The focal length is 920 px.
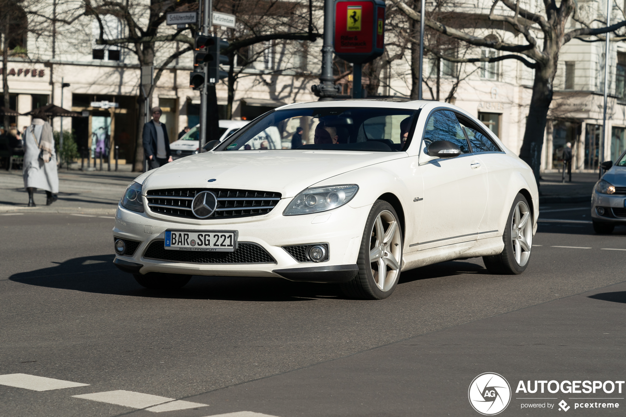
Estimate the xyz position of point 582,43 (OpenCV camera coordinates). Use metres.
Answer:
(15.45, -9.49, 52.81)

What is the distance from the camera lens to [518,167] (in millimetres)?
9273

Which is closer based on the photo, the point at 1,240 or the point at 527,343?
the point at 527,343

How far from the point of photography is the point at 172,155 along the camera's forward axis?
2831cm

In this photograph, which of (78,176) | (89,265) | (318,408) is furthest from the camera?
(78,176)

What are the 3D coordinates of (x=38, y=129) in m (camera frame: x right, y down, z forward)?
(-5.08, -1.46, 17.00)

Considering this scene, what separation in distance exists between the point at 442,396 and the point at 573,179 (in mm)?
39155

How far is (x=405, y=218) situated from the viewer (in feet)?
23.7

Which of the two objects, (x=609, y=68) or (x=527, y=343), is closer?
(x=527, y=343)

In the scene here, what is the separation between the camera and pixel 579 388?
4422 mm

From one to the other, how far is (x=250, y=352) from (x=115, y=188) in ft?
67.2

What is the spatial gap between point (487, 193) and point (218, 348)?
3977 millimetres

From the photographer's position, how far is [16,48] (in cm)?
4188

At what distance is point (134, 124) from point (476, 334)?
40.7 meters

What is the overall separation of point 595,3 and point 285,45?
18.4 meters

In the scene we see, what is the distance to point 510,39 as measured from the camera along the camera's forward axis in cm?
4791

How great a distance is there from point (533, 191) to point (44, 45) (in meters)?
37.4

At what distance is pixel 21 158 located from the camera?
3397 centimetres

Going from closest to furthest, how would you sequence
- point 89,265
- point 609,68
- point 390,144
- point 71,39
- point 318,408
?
point 318,408 < point 390,144 < point 89,265 < point 71,39 < point 609,68

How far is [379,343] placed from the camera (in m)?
5.45

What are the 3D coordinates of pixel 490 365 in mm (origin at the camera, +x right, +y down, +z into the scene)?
(944, 832, 4879)

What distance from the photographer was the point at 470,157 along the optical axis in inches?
329
